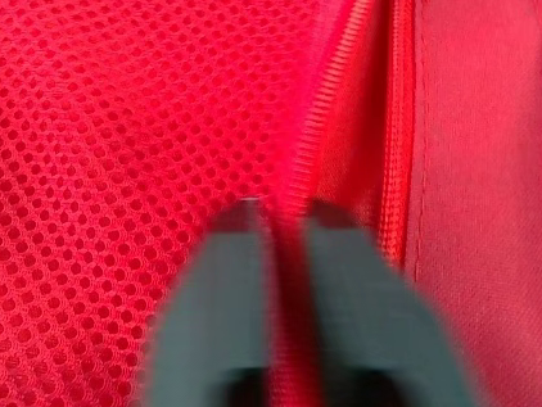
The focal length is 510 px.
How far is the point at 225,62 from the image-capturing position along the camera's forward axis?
12.1 centimetres

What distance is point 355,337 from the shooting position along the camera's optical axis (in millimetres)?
64

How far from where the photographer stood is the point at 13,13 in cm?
12.1

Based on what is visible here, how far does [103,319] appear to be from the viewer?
9.9cm

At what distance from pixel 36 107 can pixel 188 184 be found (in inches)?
1.63

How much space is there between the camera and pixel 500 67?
12.3cm

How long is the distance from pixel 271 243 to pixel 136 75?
0.199ft

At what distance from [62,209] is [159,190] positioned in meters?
0.021

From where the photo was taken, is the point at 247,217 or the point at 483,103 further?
the point at 483,103

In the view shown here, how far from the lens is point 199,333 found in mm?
64

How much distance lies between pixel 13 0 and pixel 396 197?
107 mm

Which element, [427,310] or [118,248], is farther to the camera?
[118,248]

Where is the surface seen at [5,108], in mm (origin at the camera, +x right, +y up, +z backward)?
(-63, 22, -113)

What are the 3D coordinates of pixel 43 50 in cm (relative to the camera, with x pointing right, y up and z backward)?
(-5.6, 3.8, -11.8)

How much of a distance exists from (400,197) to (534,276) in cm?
3.3

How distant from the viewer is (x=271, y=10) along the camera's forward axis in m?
0.126

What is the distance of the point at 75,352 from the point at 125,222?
2.7 centimetres

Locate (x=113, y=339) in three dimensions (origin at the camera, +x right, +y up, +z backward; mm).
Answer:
(-30, -26, -97)

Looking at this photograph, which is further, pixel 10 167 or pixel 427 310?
pixel 10 167

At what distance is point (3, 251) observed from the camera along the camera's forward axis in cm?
10.4

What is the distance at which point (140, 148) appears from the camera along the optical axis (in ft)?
0.368
